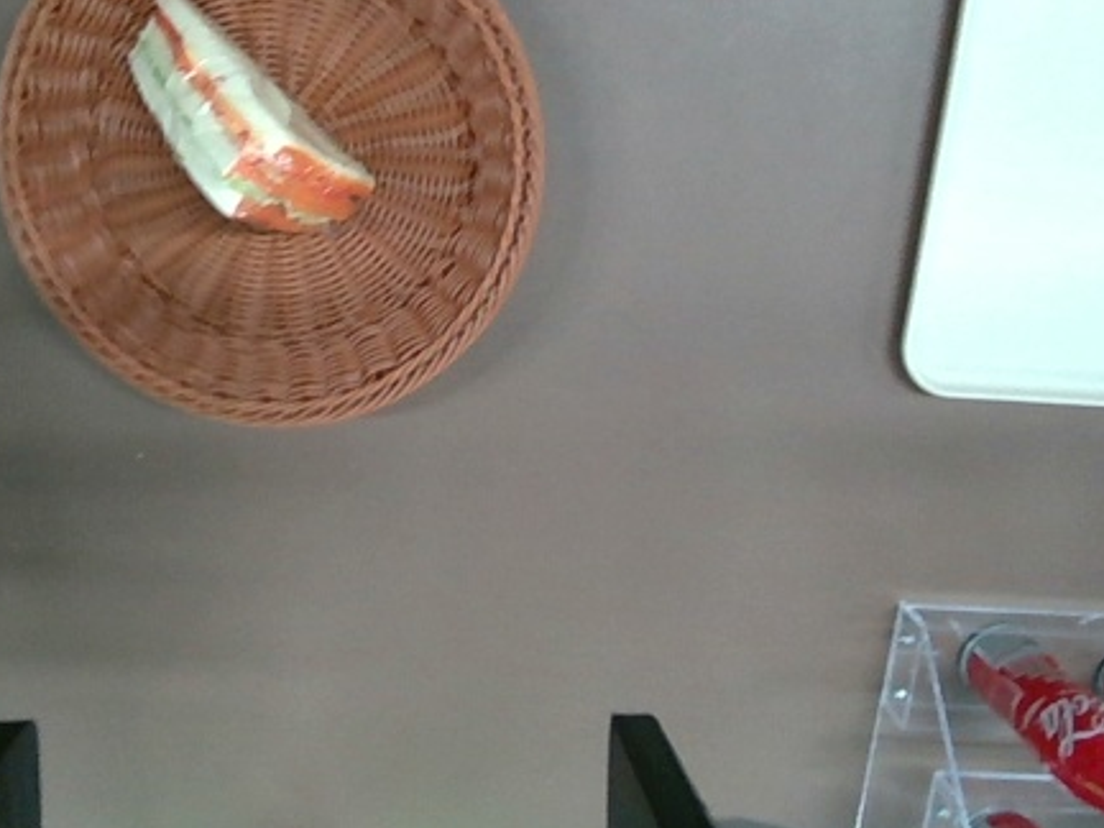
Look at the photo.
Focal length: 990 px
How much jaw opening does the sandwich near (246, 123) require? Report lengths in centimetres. Something like 6.2 cm.
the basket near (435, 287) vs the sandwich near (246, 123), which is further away The basket sits farther back.
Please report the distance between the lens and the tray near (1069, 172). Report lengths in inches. It's roughly 23.1 in from the lens.
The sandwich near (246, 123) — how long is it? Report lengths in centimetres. About 14.4 cm, I think.
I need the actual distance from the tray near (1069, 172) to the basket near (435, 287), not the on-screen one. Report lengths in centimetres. Around 38.4 cm.
